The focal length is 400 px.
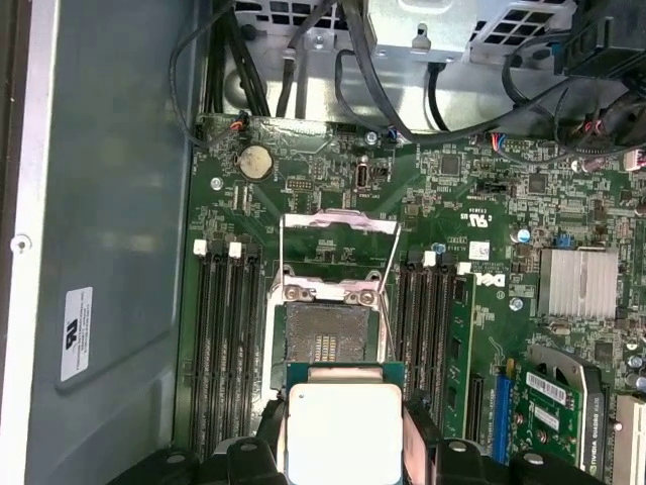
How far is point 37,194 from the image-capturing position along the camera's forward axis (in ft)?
0.33

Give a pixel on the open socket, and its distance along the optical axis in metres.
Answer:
(325, 334), 0.248 metres

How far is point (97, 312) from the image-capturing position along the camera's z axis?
15.1 cm

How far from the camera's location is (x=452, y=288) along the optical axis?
0.817 feet

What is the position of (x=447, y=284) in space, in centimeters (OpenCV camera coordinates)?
(7.9, 2.3, 25.2)

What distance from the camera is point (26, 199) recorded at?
3.88 inches

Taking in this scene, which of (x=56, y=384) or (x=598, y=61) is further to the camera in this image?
(x=598, y=61)

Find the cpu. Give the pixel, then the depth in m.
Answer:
(343, 429), 0.147 m

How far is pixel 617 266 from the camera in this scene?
24.8 cm

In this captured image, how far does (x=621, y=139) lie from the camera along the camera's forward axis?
263 mm

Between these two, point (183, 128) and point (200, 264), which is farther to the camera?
point (200, 264)

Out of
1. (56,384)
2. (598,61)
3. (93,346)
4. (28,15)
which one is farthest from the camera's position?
(598,61)

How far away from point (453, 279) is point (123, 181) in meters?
0.19

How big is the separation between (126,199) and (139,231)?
0.84 inches

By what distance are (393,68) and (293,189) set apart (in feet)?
0.36

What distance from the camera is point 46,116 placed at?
99 mm

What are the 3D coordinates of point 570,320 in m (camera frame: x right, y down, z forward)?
(0.162, 0.047, 0.258)

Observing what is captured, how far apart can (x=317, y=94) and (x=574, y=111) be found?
0.17 m

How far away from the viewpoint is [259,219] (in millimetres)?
252
